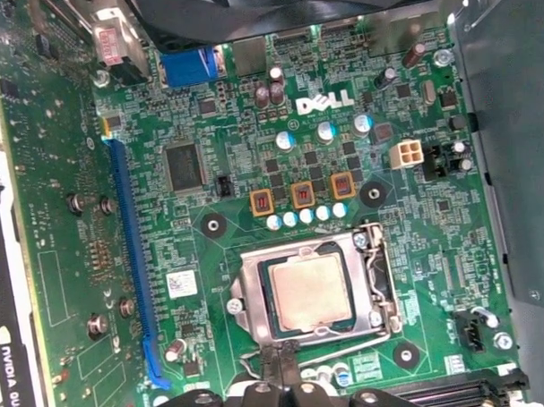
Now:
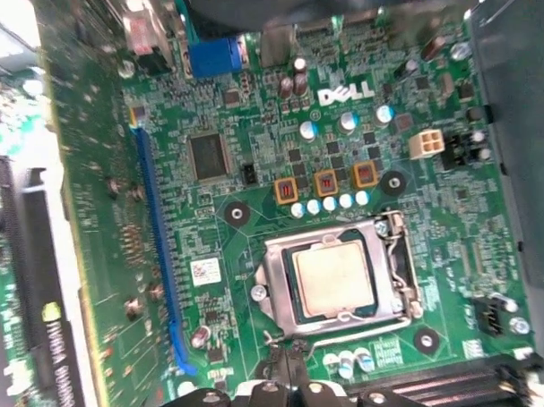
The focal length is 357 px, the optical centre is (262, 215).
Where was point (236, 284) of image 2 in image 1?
[212, 297]
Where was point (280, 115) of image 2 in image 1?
[258, 125]
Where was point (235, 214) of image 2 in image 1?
[211, 225]
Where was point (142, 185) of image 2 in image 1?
[115, 198]
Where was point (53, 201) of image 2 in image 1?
[5, 222]
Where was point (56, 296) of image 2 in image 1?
[11, 319]
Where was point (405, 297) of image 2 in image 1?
[384, 311]
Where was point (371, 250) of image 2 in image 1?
[349, 263]
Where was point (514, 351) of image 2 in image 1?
[497, 366]
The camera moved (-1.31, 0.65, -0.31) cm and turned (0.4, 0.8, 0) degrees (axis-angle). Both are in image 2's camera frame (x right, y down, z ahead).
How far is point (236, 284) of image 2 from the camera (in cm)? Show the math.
Same point in image 1: (212, 297)
Lens distortion: small
Corrected for the turn = (212, 297) rotated by (-0.4, -0.8, 0) degrees = (207, 300)
Disparity in x = 207 - 236 = -29 px
Pixels from centre = 207 - 262 = -55 px
Depth = (focal length * move right - pixels from centre * move ahead) / disparity = (357 * (-1.31) - (-55) * (-0.31)) / (-29) = (-467.67 - 17.05) / (-29) = -484.72 / (-29) = 16.7 cm
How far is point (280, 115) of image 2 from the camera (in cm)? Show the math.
Same point in image 1: (258, 125)
Lens distortion: small
Corrected for the turn = (258, 125) rotated by (-0.4, -0.8, 0) degrees = (253, 128)
Disparity in x = 253 - 280 = -27 px
Pixels from centre = 253 - 262 = -9 px
Depth = (focal length * move right - pixels from centre * move ahead) / disparity = (357 * (-1.31) - (-9) * (-0.31)) / (-27) = (-467.67 - 2.79) / (-27) = -470.46 / (-27) = 17.4 cm
